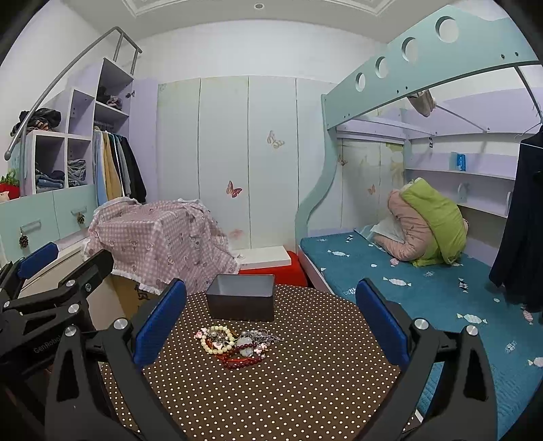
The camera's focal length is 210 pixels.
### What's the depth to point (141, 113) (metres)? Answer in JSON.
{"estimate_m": 1.29}

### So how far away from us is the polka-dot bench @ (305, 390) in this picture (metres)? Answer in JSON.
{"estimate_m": 0.23}

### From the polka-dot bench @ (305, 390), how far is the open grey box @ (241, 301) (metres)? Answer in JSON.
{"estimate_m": 0.22}

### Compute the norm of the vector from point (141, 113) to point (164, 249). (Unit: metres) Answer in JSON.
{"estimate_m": 1.22}

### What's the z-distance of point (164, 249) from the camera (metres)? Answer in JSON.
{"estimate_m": 0.87}

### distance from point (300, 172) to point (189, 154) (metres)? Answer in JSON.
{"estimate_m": 0.90}

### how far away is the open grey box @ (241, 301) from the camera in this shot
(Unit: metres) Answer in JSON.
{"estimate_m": 0.40}

